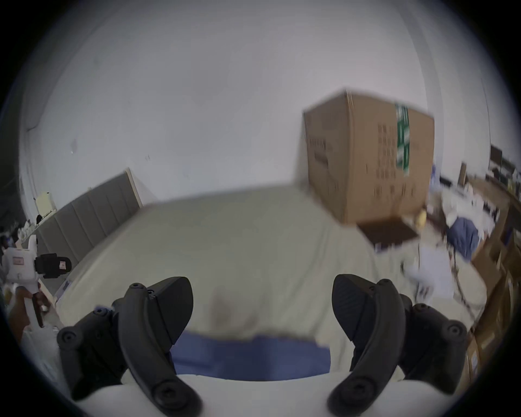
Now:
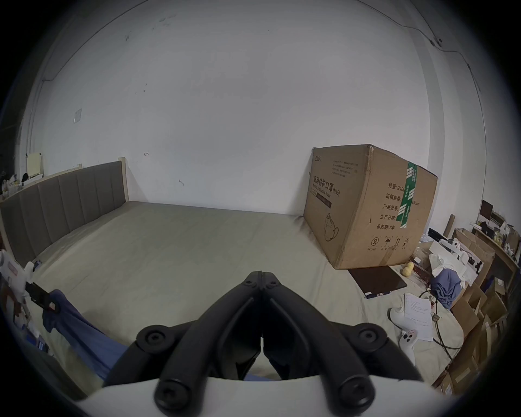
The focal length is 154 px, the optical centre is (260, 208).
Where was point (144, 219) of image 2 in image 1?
[158, 217]
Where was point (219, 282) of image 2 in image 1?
[228, 253]
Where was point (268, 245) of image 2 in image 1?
[273, 213]
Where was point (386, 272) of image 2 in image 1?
[398, 223]
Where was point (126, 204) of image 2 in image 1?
[140, 209]
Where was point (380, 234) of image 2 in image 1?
[382, 183]
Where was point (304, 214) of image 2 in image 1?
[309, 178]
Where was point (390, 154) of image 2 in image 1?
[372, 98]
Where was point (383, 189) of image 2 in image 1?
[373, 135]
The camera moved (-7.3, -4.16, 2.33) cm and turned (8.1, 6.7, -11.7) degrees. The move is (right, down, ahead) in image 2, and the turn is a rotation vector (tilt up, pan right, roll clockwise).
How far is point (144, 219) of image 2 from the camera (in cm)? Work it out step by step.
Match in image 1: (158, 217)
Lens distortion: too large to triangulate
Depth ≈ 76.7 cm
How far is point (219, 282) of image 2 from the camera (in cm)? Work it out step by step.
Match in image 1: (228, 253)
Lens distortion: too large to triangulate
Depth ≈ 45.0 cm
